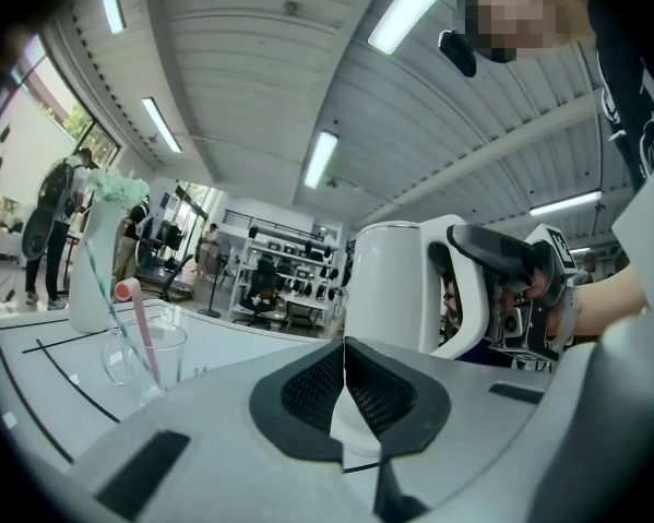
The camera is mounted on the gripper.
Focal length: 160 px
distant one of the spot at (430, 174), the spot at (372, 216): The spot at (372, 216).
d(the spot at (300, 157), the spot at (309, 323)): 259 centimeters.
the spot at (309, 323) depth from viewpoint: 263 centimeters.
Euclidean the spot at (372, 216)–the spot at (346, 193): 85 centimeters.
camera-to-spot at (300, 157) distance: 217 centimeters.
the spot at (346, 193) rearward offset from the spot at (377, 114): 174 centimeters.
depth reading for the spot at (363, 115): 147 centimeters.
